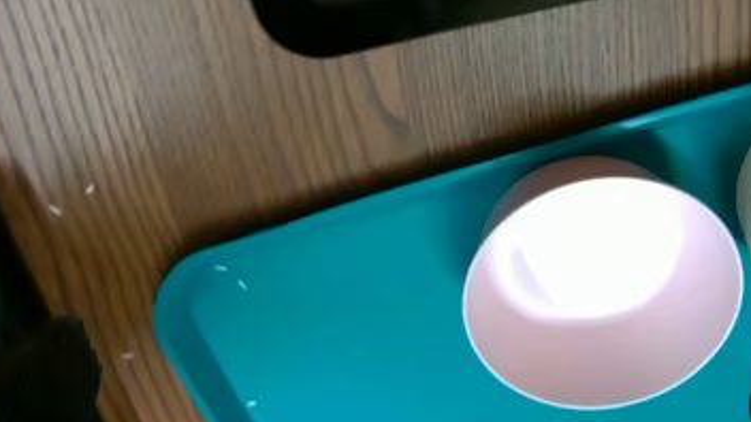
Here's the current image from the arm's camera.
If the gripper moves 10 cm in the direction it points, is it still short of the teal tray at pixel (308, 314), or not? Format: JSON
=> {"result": true}
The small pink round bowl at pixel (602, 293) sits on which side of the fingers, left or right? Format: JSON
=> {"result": "right"}
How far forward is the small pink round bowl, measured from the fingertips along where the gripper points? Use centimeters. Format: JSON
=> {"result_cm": 19.8}
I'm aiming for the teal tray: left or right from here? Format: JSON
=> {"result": "left"}
